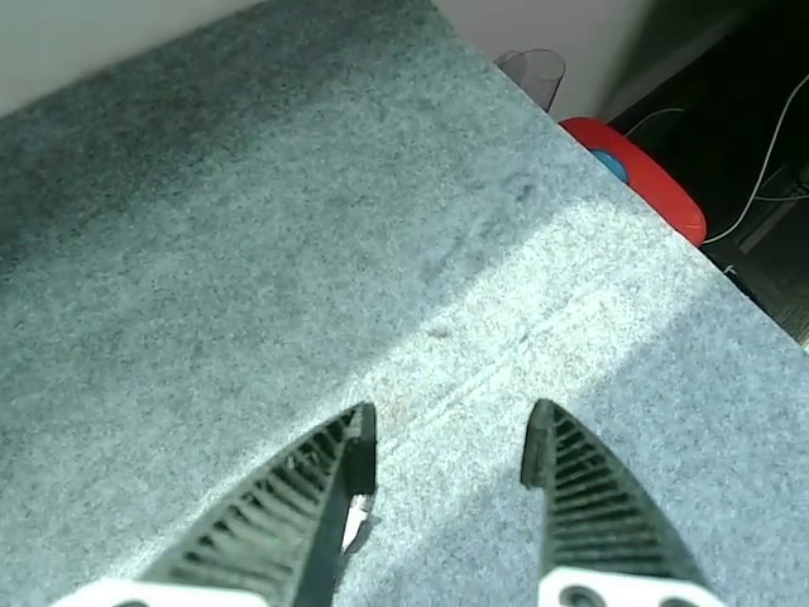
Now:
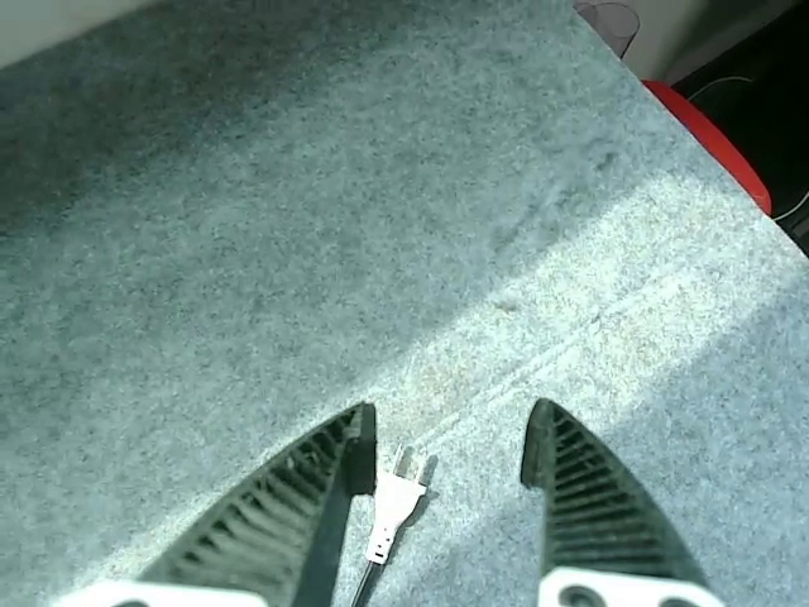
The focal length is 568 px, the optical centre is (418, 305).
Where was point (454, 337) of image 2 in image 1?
[390, 366]
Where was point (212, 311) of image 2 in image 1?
[154, 360]
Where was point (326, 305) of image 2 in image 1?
[265, 345]
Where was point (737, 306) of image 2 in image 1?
[655, 317]
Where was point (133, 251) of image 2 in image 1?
[74, 308]
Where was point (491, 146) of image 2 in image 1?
[416, 186]
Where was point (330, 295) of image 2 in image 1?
[268, 336]
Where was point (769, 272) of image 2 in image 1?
[682, 283]
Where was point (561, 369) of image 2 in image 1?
[494, 389]
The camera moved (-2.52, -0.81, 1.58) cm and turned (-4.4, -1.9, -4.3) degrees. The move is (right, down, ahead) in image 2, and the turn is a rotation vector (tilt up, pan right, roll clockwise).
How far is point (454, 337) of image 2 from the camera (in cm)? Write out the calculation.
Same point in image 1: (390, 366)
Lens distortion: small
With the camera's turn undone = (390, 366) rotated by (4.4, 1.9, 4.3) degrees = (406, 321)
Parallax in x = 406 − 454 = -48 px
Pixels from centre = 406 − 418 = -12 px
Depth = (focal length × move right − pixels from centre × move ahead) ÷ parallax = (568 × (-2.52) − (-12) × 1.58) ÷ (-48) = (-1431.36 − (-18.96)) ÷ (-48) = -1412.4 ÷ (-48) = 29.4 cm
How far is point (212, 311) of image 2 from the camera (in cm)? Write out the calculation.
Same point in image 1: (154, 360)
Lens distortion: small
With the camera's turn undone = (154, 360) rotated by (4.4, 1.9, 4.3) degrees = (176, 297)
Parallax in x = 176 − 212 = -36 px
Pixels from centre = 176 − 418 = -242 px
Depth = (focal length × move right − pixels from centre × move ahead) ÷ parallax = (568 × (-2.52) − (-242) × 1.58) ÷ (-36) = (-1431.36 − (-382.36)) ÷ (-36) = -1049 ÷ (-36) = 29.1 cm
